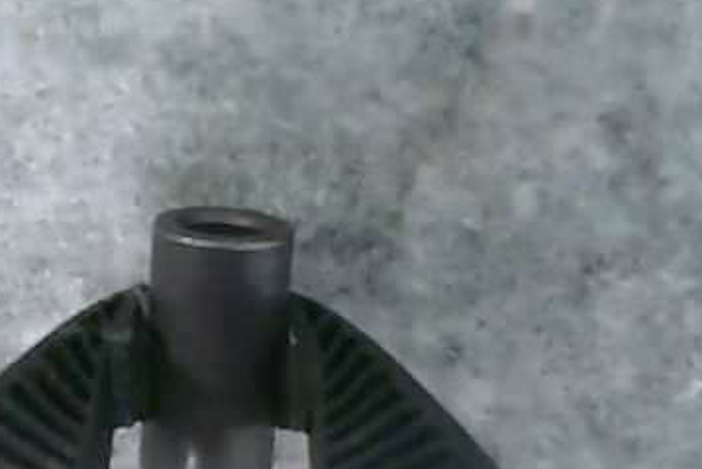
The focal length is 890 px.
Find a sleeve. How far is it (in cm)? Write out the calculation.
Location: (218, 295)
Edge pixels: (162, 350), (288, 356)
Size in pixels = √((288 − 162)² + (356 − 350)²) = 126 px
Actual size ≈ 1.7 cm
Depth = focal length × actual size ÷ size in pixels = 890 × 1.7 ÷ 126 = 12.0 cm
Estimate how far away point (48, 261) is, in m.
0.13
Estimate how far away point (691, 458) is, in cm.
13.5
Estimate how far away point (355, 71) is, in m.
0.13
